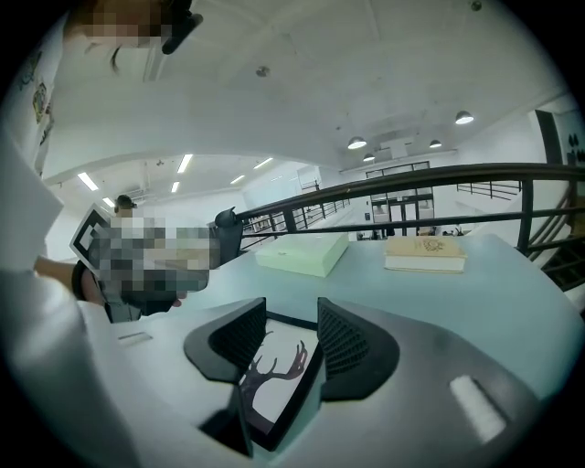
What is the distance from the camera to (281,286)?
15.26 inches

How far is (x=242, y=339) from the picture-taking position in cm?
6.7

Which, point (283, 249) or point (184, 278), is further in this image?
point (283, 249)

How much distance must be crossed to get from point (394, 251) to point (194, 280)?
1.453 feet

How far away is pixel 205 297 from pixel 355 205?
6.653 metres

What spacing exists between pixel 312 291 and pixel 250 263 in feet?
1.228

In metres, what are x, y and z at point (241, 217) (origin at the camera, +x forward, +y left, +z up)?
(1.178, 0.440, 0.120)

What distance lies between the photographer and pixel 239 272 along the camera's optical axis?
1.795 feet

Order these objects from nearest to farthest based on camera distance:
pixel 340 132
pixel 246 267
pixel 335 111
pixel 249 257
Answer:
pixel 246 267
pixel 249 257
pixel 335 111
pixel 340 132

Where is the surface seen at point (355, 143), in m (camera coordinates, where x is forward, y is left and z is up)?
(2.961, -1.606, 2.213)

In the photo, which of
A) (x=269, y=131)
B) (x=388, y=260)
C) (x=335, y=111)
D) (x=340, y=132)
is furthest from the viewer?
(x=340, y=132)

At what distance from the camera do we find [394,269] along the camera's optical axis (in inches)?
12.30

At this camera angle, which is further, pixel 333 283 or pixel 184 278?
pixel 333 283

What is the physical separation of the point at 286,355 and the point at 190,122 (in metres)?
2.575

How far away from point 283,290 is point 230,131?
104.25 inches

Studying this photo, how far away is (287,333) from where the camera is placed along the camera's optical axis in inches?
8.42

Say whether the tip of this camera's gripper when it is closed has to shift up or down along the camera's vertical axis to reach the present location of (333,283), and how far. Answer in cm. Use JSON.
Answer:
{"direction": "down", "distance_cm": 8.7}

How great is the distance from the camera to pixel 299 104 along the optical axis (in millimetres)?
2488

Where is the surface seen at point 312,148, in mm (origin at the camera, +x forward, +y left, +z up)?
(3726, -615, 2442)

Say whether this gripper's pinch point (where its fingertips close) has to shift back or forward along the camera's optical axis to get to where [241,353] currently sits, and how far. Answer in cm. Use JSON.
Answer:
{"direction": "back", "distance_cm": 4.3}

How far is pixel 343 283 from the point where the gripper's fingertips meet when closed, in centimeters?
27.7

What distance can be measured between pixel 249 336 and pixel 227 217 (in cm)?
124.8

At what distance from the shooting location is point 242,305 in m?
0.081

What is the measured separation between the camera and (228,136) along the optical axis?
197.2cm

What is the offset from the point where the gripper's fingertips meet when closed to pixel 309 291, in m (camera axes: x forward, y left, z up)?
(0.232, -0.053, -0.104)

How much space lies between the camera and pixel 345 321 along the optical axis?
0.061 metres
